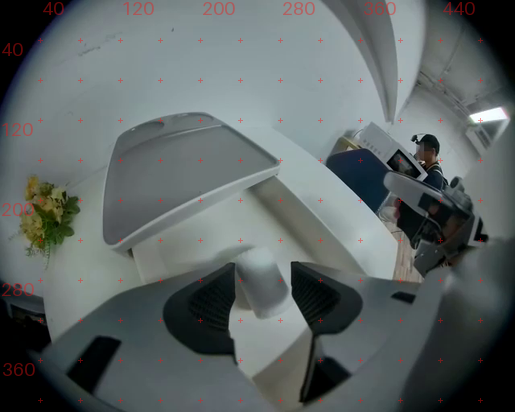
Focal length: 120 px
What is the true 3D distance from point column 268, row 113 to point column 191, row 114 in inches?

about 11.7 in

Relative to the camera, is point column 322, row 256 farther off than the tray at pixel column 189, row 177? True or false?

true

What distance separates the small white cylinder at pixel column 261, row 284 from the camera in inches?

about 3.4 in

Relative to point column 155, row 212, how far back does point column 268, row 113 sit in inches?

about 12.2 in

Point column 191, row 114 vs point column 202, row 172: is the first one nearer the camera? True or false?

false

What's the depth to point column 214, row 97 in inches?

about 10.0 in

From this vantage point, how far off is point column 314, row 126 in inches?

about 23.2 in

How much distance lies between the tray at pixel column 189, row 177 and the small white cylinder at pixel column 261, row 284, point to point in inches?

about 4.4 in

